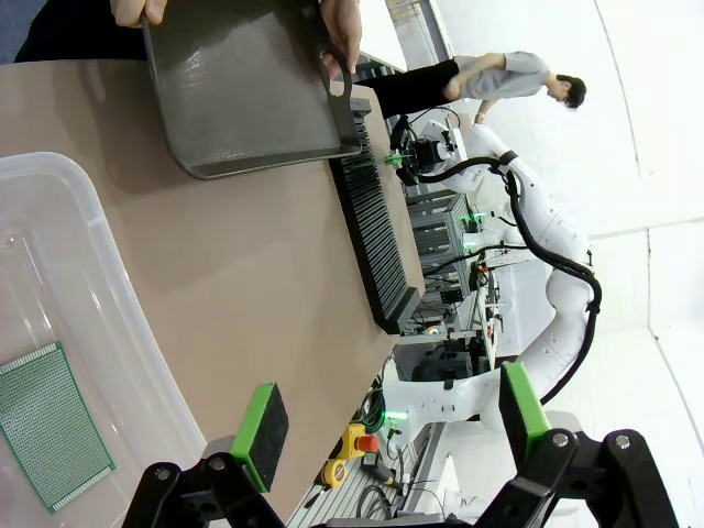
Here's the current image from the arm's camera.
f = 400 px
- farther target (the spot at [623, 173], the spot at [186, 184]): the spot at [623, 173]
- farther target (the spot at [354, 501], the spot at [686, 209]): the spot at [686, 209]
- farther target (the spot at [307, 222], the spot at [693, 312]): the spot at [693, 312]
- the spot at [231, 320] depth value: 17.6 in
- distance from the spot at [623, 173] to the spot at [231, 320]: 173.1 in
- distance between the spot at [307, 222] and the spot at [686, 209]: 181.9 in
